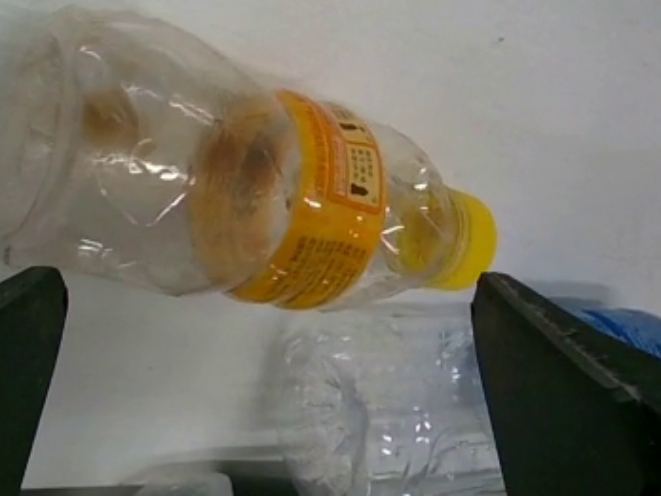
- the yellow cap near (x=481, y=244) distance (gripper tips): 100 millimetres
